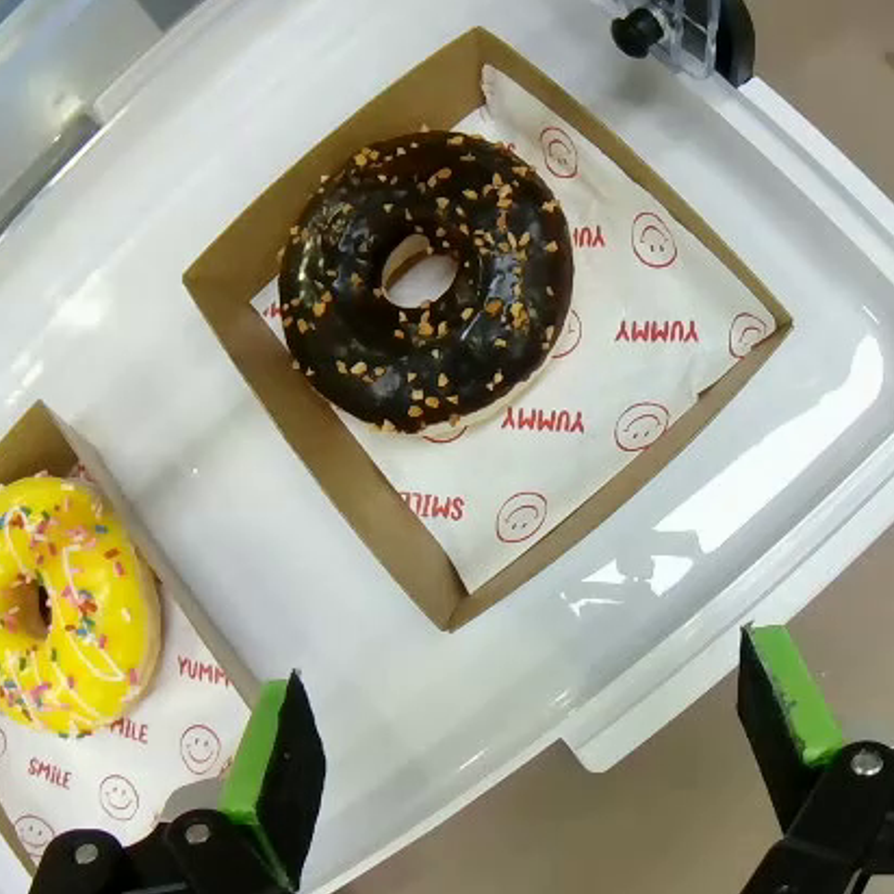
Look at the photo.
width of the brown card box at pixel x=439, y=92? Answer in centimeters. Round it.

13

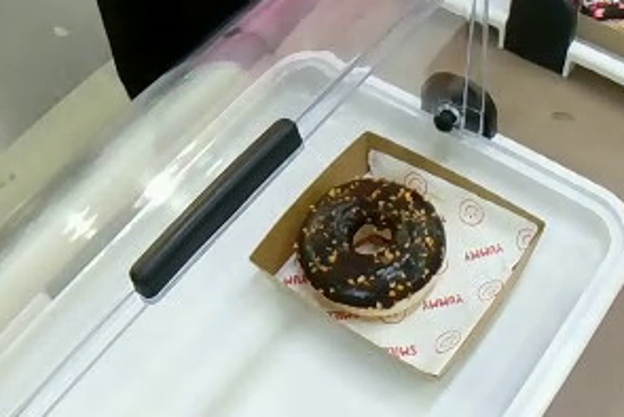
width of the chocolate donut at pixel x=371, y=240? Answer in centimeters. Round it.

9

